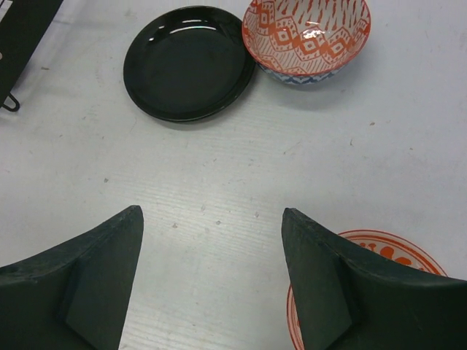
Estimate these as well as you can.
[INFO] the dish rack located at (21, 17) camera depth: 35.4 cm.
[INFO] left or right from the jaws to the patterned bowl located at (305, 36): Right.
[INFO] distance from fingertips to the black plate located at (189, 65): 25.6 cm.
[INFO] the patterned bowl located at (305, 36) approach depth from the gripper tips: 25.3 cm.
[INFO] lateral correction for the dish rack located at (21, 17): Left by 21.9 cm.
